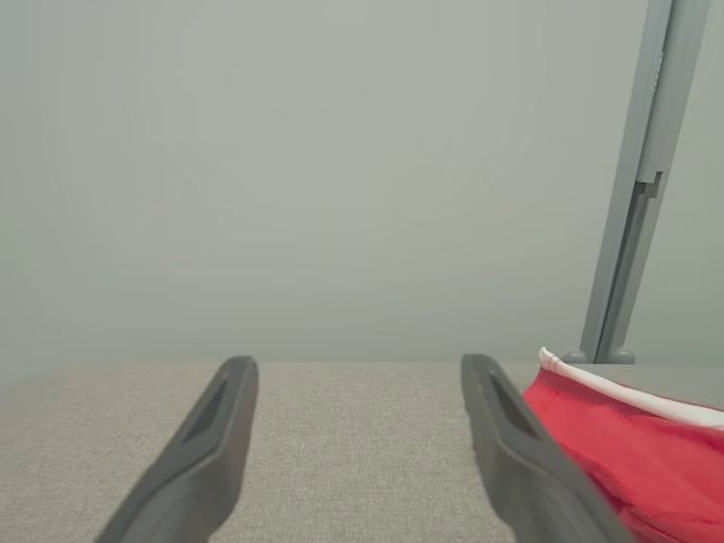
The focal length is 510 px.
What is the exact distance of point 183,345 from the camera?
73.5cm

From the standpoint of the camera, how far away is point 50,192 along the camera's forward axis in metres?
0.662

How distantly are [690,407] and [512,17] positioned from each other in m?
0.491

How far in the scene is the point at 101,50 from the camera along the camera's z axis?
2.029ft

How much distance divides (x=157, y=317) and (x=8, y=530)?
47.4cm

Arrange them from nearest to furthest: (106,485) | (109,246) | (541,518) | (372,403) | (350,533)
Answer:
1. (541,518)
2. (350,533)
3. (106,485)
4. (372,403)
5. (109,246)

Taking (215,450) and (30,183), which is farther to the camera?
(30,183)

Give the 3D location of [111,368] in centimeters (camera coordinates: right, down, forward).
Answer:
(-22.9, 8.9, 46.2)

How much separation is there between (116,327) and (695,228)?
2.700 ft

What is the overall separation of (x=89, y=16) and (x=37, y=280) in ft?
1.113

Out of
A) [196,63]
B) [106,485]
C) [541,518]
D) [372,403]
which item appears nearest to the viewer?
[541,518]

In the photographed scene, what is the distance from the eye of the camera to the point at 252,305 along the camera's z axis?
721 mm

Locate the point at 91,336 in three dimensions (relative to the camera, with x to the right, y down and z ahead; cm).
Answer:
(-38.5, 9.3, 72.4)

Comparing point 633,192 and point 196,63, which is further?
point 633,192

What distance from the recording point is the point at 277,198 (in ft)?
2.229

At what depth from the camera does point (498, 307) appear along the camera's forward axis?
28.97 inches

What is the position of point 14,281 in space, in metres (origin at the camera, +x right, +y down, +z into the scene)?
(-0.471, 0.014, 0.694)

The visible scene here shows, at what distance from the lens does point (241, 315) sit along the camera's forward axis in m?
0.724

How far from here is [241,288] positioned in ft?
2.339

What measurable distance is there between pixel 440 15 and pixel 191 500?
0.656 m

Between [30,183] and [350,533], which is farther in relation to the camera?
[30,183]

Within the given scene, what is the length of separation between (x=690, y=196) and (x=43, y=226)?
2.821 ft

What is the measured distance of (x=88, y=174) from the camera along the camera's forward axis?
0.658 metres
